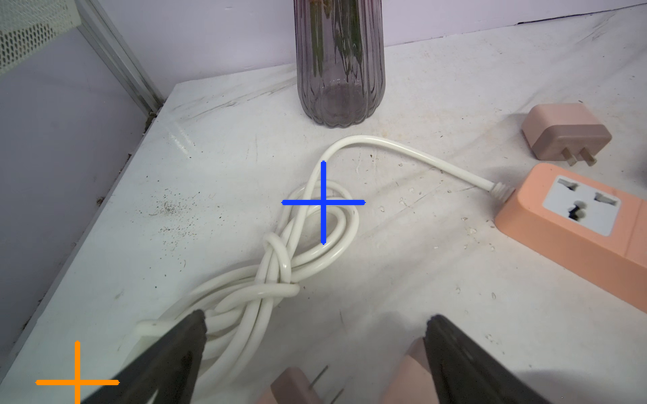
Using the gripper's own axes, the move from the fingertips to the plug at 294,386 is 1.3 centimeters left, 4.8 centimeters down and 0.3 centimeters forward.
